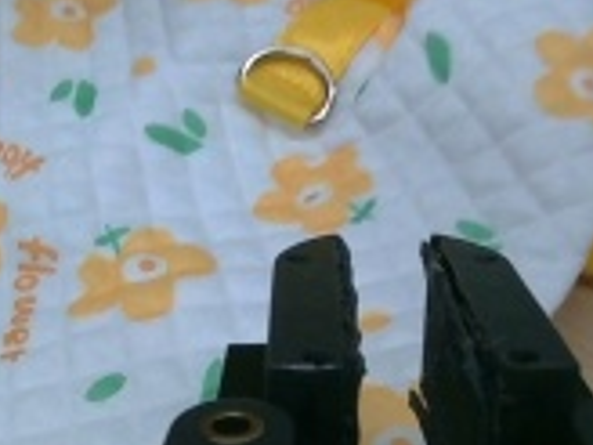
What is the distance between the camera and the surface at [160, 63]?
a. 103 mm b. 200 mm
b. 200 mm
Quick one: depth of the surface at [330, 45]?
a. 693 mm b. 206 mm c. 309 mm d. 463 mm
b. 206 mm
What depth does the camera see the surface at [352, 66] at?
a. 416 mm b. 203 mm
b. 203 mm
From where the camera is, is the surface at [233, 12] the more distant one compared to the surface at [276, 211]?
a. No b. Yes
b. Yes
